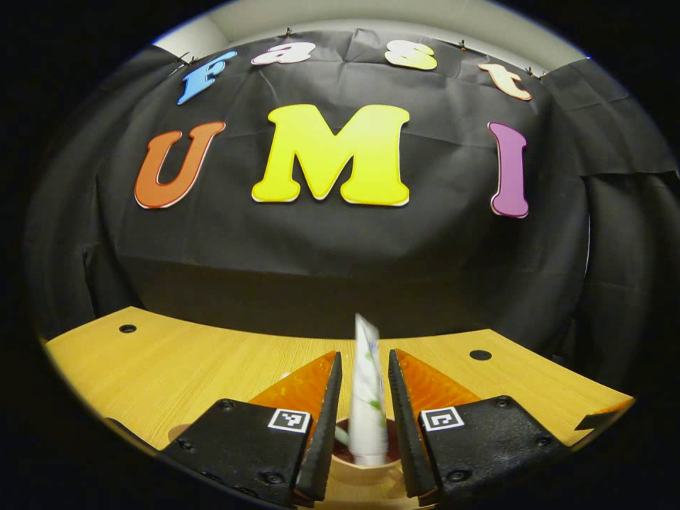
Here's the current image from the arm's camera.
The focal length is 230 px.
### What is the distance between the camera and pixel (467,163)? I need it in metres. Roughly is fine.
0.45 metres from the camera.

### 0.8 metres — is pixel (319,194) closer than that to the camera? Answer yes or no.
Yes.

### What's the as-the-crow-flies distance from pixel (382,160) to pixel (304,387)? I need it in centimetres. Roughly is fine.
Roughly 49 centimetres.

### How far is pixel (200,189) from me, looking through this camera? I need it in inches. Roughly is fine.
Maybe 17 inches.

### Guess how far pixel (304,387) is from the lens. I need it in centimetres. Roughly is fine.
It's roughly 9 centimetres from the lens.

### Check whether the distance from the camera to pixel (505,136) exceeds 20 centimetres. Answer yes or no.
Yes.

